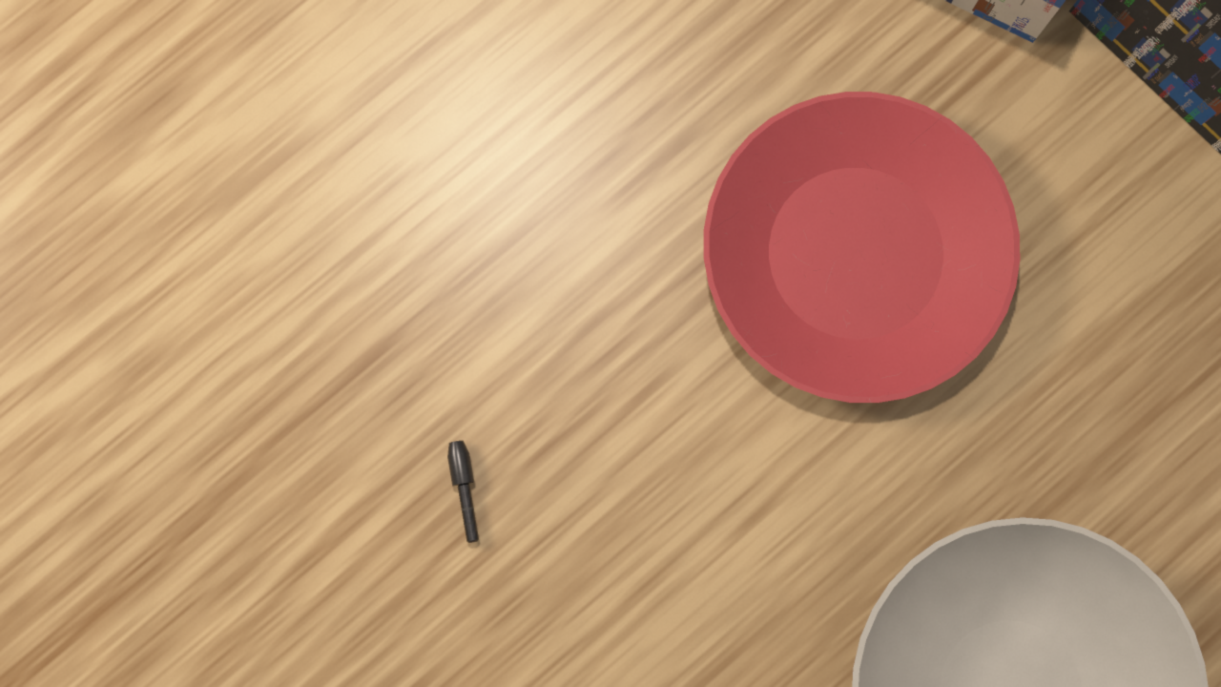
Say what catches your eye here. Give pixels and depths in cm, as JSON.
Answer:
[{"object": "plate", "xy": [861, 247], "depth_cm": 92.6}]

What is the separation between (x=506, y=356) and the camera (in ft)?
3.023

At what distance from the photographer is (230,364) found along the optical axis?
920 mm

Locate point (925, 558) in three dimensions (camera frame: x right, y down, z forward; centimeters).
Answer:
(15.3, 10.4, 86.3)

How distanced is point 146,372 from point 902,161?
40.7cm

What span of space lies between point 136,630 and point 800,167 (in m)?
0.414

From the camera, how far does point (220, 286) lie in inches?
36.46

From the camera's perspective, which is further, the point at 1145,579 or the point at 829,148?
the point at 829,148

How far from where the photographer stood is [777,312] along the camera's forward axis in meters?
0.917

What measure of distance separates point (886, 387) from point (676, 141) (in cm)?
17.0

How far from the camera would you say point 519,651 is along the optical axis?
90.0 cm

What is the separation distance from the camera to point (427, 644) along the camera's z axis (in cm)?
90.1

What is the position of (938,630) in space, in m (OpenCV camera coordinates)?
(0.165, 0.144, 0.896)

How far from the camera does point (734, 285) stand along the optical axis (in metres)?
0.910

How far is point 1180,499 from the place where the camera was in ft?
2.991

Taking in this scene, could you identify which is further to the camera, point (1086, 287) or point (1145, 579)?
point (1086, 287)

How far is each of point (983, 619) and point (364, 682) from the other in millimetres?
313
